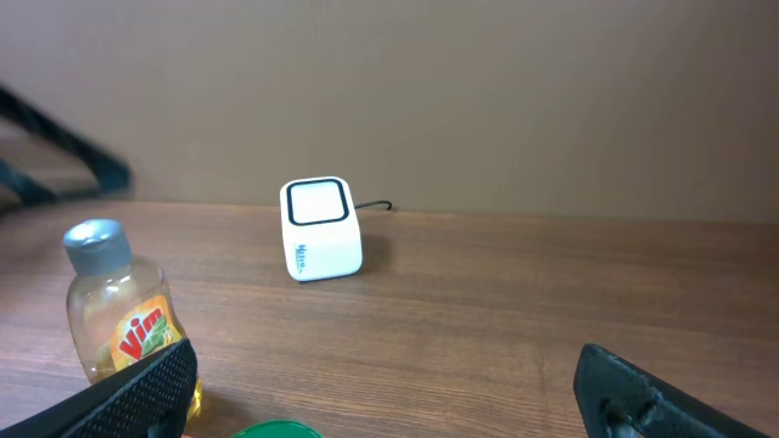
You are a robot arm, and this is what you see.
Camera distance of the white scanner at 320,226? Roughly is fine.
about 0.47 meters

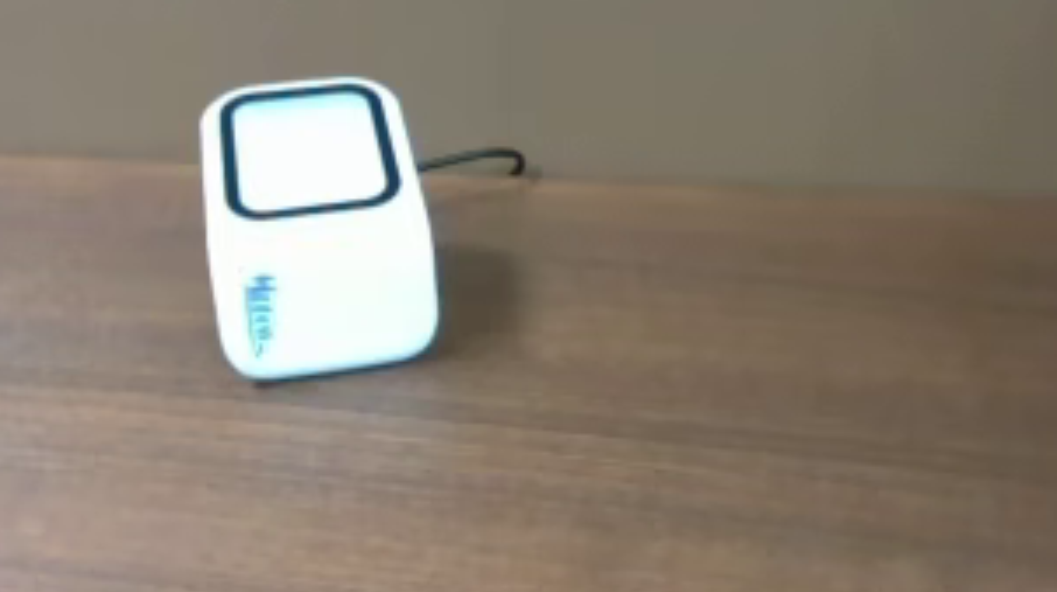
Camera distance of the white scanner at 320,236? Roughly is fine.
about 0.46 meters

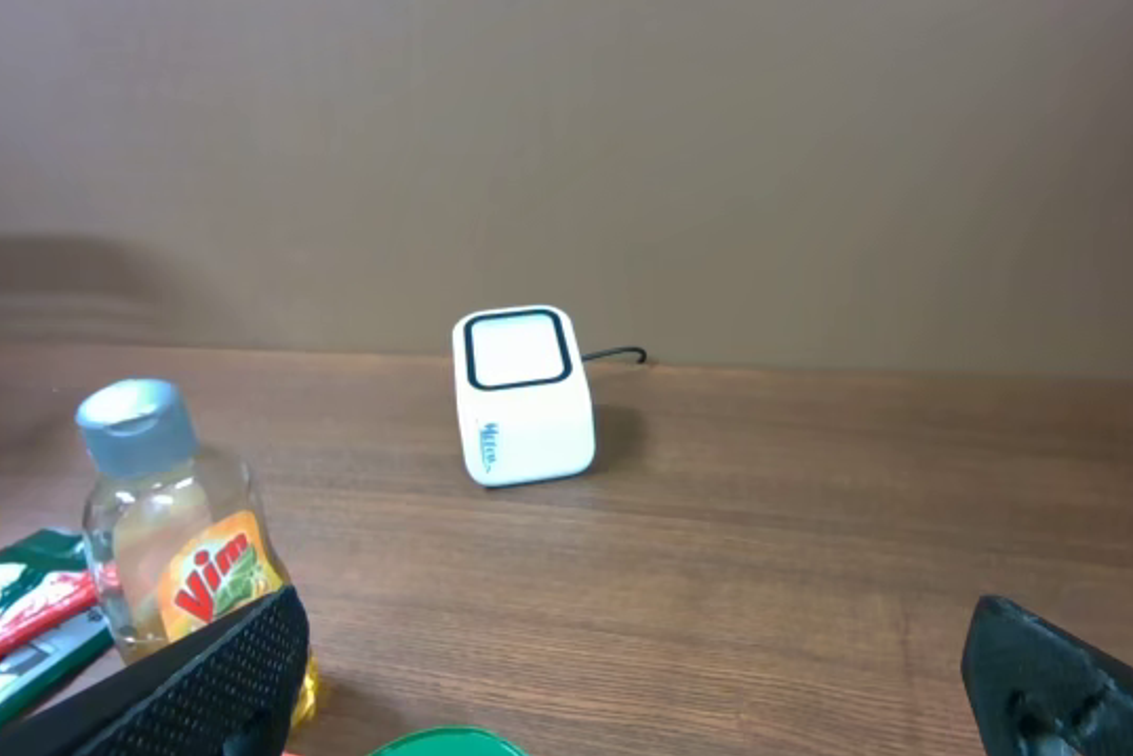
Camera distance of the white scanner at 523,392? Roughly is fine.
about 0.47 meters

